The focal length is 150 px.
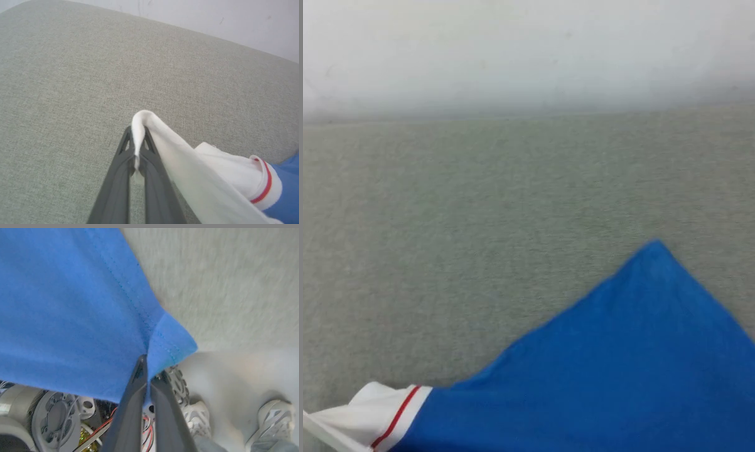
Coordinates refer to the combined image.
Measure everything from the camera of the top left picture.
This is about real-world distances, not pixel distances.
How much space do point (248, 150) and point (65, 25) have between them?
0.36m

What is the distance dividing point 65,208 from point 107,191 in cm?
11.4

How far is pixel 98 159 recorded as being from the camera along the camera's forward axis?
0.16m

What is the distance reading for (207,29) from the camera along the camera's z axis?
0.52 meters

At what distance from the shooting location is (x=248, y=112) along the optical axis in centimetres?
21.7

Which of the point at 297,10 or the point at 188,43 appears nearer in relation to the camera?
the point at 188,43

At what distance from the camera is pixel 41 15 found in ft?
0.96

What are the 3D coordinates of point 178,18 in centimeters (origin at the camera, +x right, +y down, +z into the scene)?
(9.6, -31.1, 50.6)

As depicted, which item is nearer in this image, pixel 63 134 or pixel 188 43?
pixel 63 134

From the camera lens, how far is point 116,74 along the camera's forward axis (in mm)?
214

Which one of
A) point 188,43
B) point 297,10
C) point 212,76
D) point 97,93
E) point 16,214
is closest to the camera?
point 16,214

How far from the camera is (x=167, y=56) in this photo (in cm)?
26.2

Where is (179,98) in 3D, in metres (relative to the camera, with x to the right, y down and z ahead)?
(0.040, -0.017, 0.207)

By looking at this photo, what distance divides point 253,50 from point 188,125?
0.975ft

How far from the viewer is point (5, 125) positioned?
15.5 centimetres

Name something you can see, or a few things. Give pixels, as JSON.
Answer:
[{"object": "white sleeve", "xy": [184, 168]}]

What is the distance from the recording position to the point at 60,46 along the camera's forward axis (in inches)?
9.22

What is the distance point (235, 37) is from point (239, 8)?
0.09m
